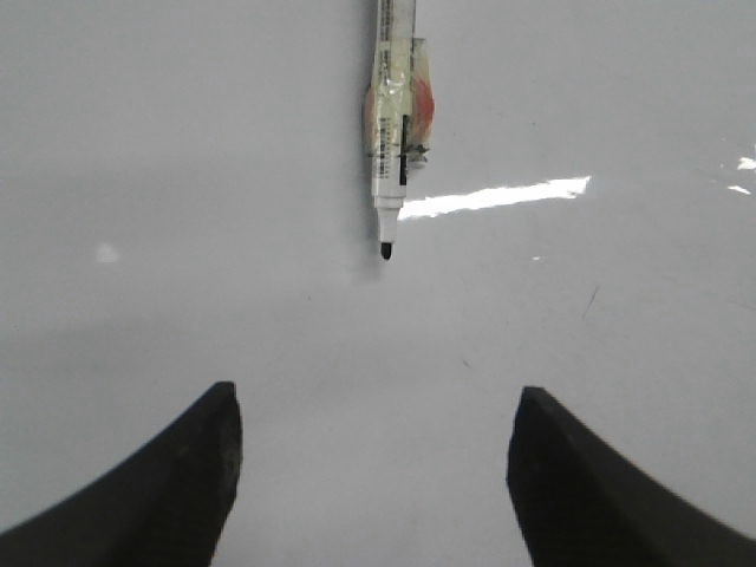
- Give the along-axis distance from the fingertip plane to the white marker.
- around 13.9 cm
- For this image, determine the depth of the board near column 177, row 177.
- around 25.2 cm
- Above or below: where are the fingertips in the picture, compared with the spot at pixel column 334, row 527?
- above
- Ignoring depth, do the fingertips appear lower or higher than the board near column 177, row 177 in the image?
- lower
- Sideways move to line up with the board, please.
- left: 8.4 cm
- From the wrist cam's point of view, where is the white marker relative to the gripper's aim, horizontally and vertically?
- right: 0.8 cm; up: 4.7 cm
